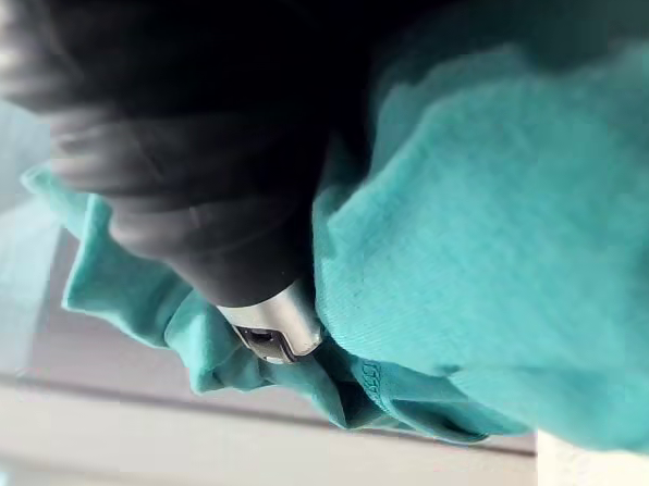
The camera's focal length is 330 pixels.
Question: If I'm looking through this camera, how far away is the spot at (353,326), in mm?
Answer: 62 mm

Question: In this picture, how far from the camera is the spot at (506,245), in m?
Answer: 0.044 m

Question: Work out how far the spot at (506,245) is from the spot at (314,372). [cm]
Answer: 7.4 cm

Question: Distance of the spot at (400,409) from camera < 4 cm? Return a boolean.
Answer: false

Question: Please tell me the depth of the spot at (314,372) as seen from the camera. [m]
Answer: 0.099 m

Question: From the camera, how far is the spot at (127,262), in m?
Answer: 0.094 m

